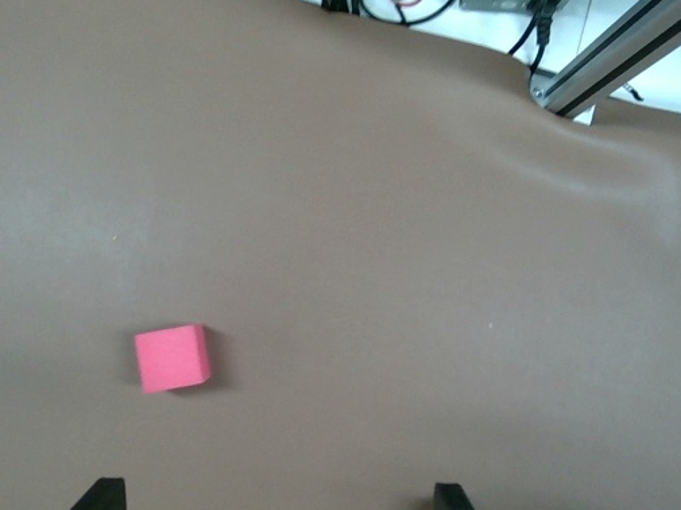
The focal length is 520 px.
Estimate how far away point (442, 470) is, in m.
0.591
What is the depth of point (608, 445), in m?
0.602
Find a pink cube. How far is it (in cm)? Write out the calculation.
Pixel: (171, 355)
Opposite edges: (139, 364), (207, 352)
Size in the image = sqrt((207 - 139)^2 + (364 - 352)^2) = 69 px
Actual size ≈ 6.7 cm
Depth = focal length * actual size / size in the image = 520 * 6.7 / 69 = 50.5 cm
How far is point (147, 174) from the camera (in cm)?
57.6
